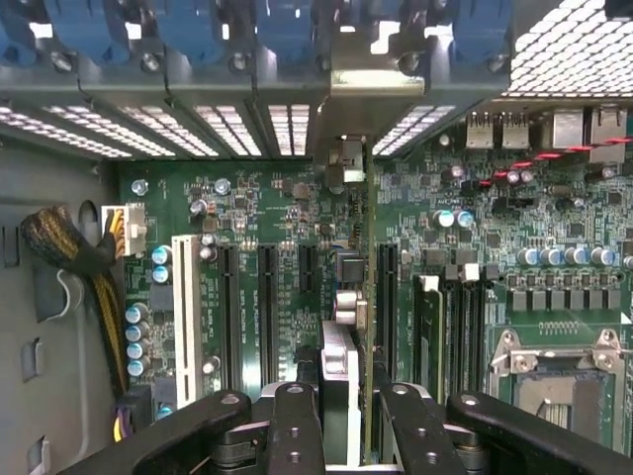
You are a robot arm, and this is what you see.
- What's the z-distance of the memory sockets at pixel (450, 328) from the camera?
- About 8 inches from the camera.
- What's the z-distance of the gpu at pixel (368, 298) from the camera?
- About 5 inches from the camera.
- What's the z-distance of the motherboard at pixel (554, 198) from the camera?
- About 8 inches from the camera.
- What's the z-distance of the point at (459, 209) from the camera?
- About 8 inches from the camera.
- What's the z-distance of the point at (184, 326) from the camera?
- About 8 inches from the camera.
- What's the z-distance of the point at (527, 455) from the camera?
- About 3 inches from the camera.
